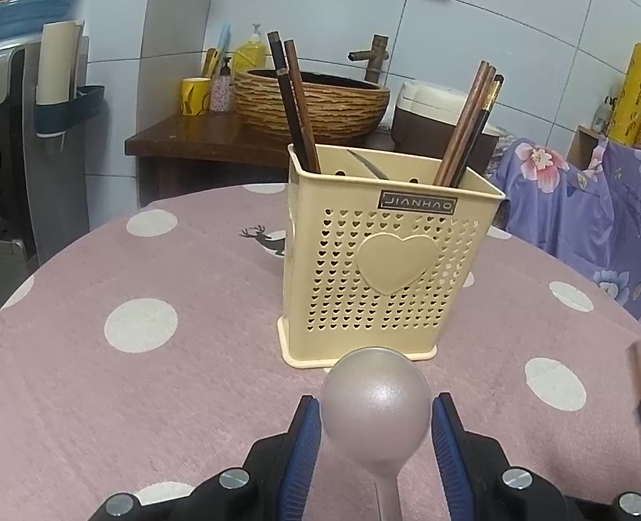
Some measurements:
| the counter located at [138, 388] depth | 255 mm. |
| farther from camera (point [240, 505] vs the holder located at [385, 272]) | The holder located at [385, 272]. |
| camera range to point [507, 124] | 1150 mm. |
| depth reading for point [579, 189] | 774 mm. |
